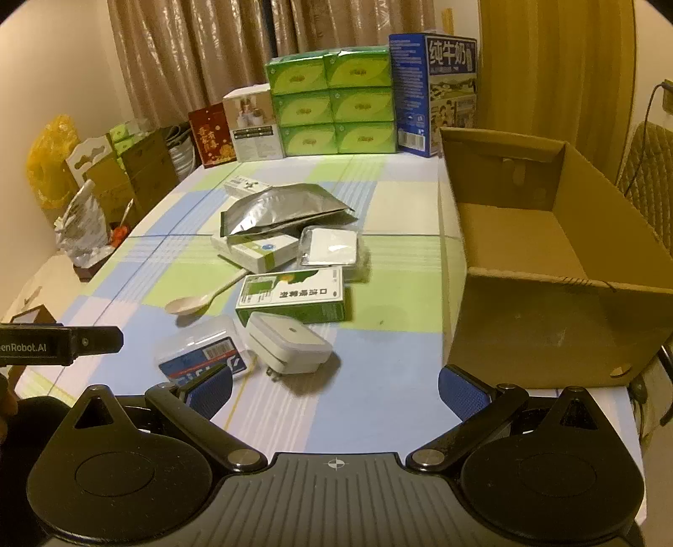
(1) Can you see whether pixel <426, 179> or pixel <65, 270> is farther from the camera?
Solution: pixel <65, 270>
(2) How far away does pixel <103, 155> sit from the point where this was shot? Measure in inches.
Solution: 44.7
(3) Please determine whether pixel <416, 310> is closer to the camera than pixel <398, 73>. Return a boolean.
Solution: true
(4) How far does pixel <391, 381> lie from the point of view of this shot? Measure in inches.
Solution: 10.3
(5) At what distance from the camera does pixel <336, 292> appear? Measure in inches.
Solution: 12.1
(6) Find the distance between pixel <391, 381> and pixel <336, 292>. Measure in inches.
Solution: 4.0
